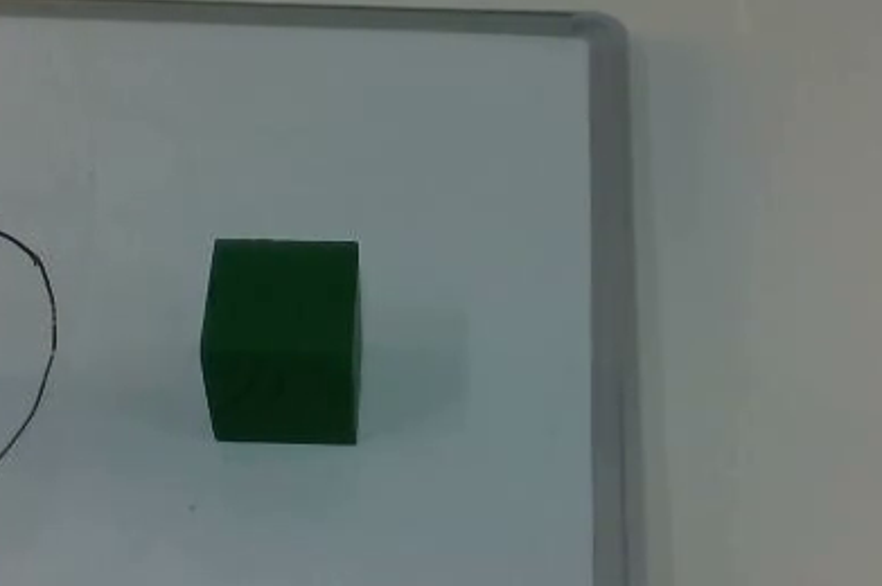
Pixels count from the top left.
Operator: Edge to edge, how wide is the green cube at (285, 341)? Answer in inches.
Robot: 1.9 in
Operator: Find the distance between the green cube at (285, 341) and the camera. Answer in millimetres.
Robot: 429 mm
